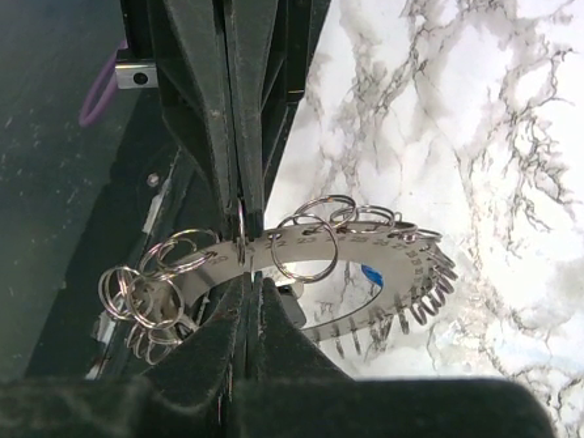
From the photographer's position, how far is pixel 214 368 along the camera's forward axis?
83mm

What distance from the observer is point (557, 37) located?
45.1 centimetres

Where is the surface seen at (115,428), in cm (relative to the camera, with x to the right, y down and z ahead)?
(-1.2, 1.5, 3.5)

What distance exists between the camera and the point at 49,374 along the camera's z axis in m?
0.401

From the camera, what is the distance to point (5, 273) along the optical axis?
445 millimetres

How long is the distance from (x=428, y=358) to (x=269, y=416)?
355mm

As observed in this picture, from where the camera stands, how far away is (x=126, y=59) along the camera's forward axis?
0.675 ft

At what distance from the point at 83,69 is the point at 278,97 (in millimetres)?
392

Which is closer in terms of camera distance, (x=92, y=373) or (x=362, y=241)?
(x=362, y=241)

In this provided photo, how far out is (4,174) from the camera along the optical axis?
0.488m

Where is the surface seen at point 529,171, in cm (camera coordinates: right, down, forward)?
(18.6, -3.7, 40.7)

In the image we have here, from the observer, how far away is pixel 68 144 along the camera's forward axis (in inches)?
19.28

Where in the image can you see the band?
(377,247)

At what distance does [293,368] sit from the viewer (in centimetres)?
8.3

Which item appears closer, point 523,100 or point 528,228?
point 528,228

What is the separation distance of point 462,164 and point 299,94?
240mm

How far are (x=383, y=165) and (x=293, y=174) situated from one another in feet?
0.245
